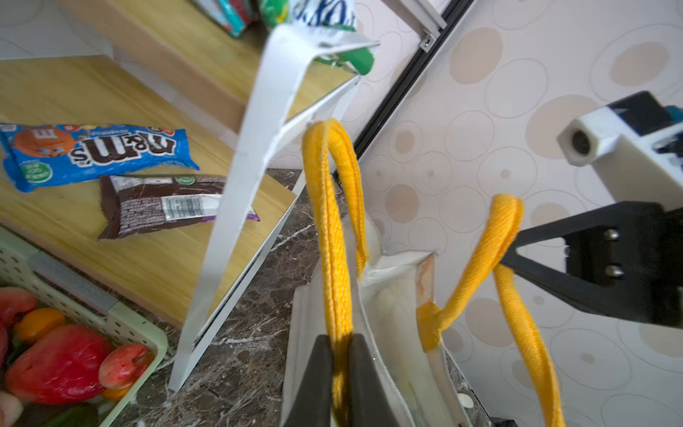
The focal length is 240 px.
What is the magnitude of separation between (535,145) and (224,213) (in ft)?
1.907

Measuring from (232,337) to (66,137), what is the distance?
0.893ft

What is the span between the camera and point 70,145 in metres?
0.194

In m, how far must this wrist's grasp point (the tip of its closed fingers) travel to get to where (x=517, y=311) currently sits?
0.148

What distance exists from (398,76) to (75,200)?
64.7 cm

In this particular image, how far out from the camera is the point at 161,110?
294 mm

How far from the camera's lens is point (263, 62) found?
66mm

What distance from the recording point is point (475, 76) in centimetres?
52.7

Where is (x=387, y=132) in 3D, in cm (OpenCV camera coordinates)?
(14.0, -21.9, 68.9)

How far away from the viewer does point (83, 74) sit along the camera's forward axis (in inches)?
10.39

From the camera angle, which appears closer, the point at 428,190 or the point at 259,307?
the point at 259,307

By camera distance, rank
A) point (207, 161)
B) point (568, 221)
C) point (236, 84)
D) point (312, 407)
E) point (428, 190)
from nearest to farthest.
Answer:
point (312, 407), point (236, 84), point (568, 221), point (207, 161), point (428, 190)

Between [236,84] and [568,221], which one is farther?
[568,221]

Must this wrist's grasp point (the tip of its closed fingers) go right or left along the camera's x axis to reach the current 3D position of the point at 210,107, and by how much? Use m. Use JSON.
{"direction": "left", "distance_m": 0.043}

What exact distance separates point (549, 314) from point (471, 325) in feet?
0.515

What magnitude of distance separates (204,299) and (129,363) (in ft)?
0.498

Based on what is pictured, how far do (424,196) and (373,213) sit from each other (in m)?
0.169

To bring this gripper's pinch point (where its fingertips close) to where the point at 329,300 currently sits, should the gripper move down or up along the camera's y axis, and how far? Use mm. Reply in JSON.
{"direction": "up", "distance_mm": 20}

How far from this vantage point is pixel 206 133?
1.030 ft

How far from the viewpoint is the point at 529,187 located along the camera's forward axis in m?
0.478

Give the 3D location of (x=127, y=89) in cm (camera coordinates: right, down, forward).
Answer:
(-25.4, -14.0, 28.6)

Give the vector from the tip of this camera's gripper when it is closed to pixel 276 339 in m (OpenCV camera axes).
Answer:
(-0.095, 0.129, 0.272)

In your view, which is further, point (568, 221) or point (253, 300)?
point (253, 300)

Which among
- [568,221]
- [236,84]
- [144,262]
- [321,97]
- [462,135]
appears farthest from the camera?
[462,135]

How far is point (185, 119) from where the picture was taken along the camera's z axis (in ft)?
1.010

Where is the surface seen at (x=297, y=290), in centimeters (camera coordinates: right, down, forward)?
(-7.5, 12.9, 43.2)

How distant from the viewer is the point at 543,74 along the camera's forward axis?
1.474 feet
